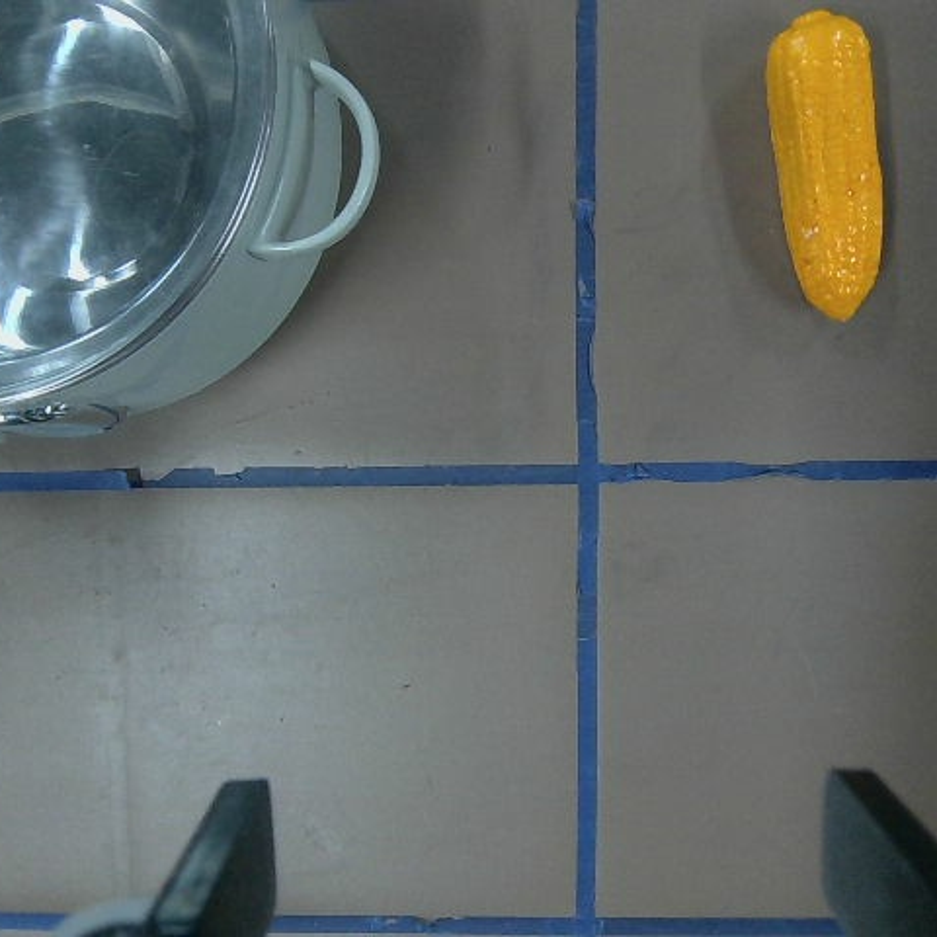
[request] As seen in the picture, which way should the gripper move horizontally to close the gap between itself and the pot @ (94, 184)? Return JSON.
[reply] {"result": "left"}
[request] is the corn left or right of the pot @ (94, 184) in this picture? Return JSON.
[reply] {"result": "right"}
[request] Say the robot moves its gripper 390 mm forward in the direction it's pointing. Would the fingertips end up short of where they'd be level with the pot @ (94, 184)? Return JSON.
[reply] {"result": false}
